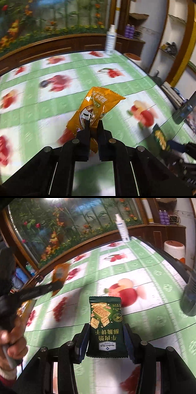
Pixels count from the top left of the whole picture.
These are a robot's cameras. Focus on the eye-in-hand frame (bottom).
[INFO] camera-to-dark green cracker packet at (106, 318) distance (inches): 5
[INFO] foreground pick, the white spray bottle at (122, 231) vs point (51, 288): point (51, 288)
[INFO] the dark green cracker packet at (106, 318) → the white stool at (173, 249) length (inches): 42
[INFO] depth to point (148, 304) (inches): 6
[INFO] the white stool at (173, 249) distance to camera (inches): 25
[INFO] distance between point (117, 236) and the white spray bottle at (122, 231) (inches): 30
